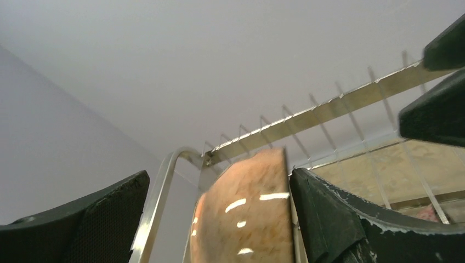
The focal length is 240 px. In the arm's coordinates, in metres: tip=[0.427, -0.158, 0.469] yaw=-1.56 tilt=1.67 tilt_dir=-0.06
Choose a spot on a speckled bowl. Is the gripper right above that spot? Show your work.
Speckled bowl: pixel (241, 229)
Going straight down, the gripper lands at: (227, 176)
Offset right in the image ≈ 0.007 m
Offset up in the image ≈ -0.035 m
Image right, in the arm's axes = (cos(yaw), sin(yaw)) = (cos(-1.56), sin(-1.56)) = (0.011, -1.000)
Image up, in the arm's axes = (-sin(yaw), cos(yaw)) = (1.000, 0.011)
Move = offset right * image right + offset up * image up = 0.007 * (0.011, -1.000) + (-0.035) * (1.000, 0.011) = (-0.035, -0.007) m
Target = tip + move = (0.427, -0.158) + (-0.035, -0.007) = (0.392, -0.165) m
Length of the move = sqrt((-0.035)^2 + (-0.007)^2) = 0.036 m
Lined up (within 0.02 m)? 0.036 >= 0.02, so no
